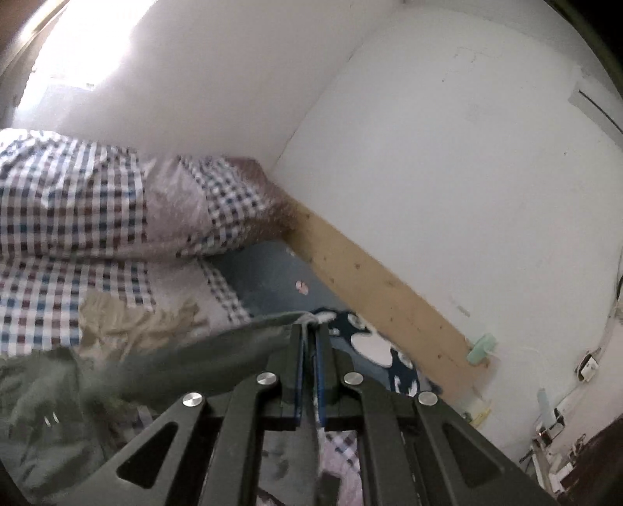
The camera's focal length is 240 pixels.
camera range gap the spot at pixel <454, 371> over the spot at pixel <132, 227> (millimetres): 142
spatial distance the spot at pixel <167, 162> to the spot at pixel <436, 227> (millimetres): 1114
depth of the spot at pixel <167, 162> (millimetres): 780
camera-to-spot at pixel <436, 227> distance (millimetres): 847
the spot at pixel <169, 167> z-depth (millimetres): 759
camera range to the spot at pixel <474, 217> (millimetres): 759
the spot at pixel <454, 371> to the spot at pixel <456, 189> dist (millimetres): 716
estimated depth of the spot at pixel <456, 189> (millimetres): 799
